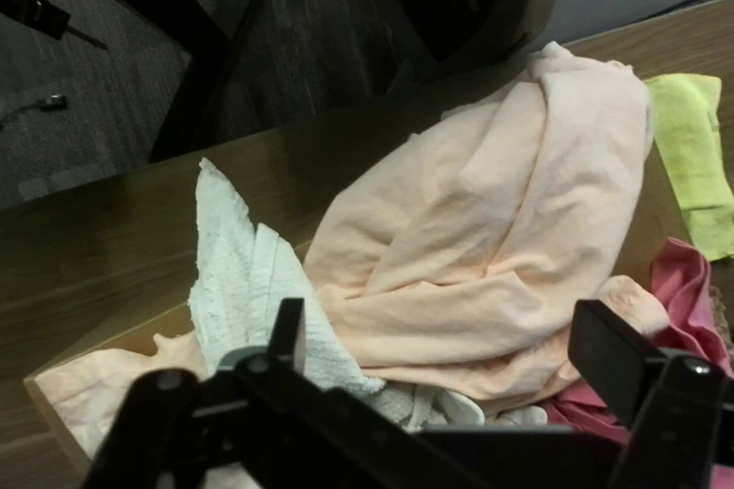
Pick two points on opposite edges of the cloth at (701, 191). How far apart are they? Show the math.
Physical size ~ 22.4 cm
Endpoints: (681, 73), (713, 260)
Size in the image = sqrt((713 - 681)**2 + (260 - 73)**2) = 190 px
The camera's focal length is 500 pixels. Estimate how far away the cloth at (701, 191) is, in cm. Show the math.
Distance from the camera = focal length * physical size / size in the image = 500 * 22.4 / 190 = 58.9 cm
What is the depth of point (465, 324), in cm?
29.1
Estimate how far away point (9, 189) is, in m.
1.29
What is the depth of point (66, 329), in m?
0.60
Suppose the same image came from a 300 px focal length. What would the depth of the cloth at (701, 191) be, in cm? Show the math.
Distance from the camera = focal length * physical size / size in the image = 300 * 22.4 / 190 = 35.4 cm
